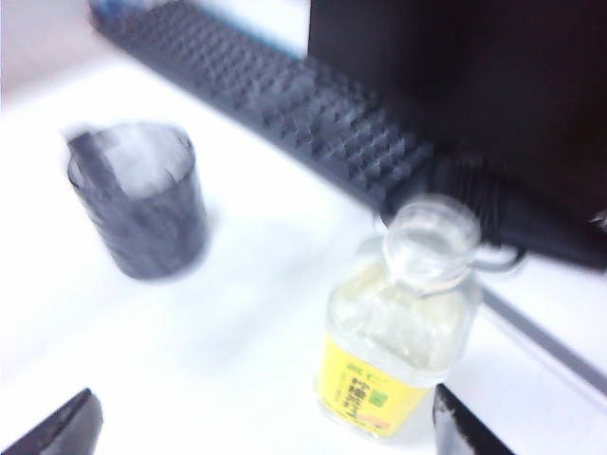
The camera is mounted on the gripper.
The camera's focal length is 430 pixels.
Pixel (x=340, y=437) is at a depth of 26.4 cm.
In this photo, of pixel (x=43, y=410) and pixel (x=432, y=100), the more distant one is pixel (x=432, y=100).
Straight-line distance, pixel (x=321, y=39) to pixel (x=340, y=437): 30.8 cm.
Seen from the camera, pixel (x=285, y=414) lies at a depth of 27.0 cm.
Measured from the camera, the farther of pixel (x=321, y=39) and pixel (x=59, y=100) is pixel (x=59, y=100).
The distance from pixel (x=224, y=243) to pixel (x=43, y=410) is 16.3 cm.
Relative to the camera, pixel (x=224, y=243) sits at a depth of 35.5 cm.
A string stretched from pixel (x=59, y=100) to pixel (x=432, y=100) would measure 39.0 cm.
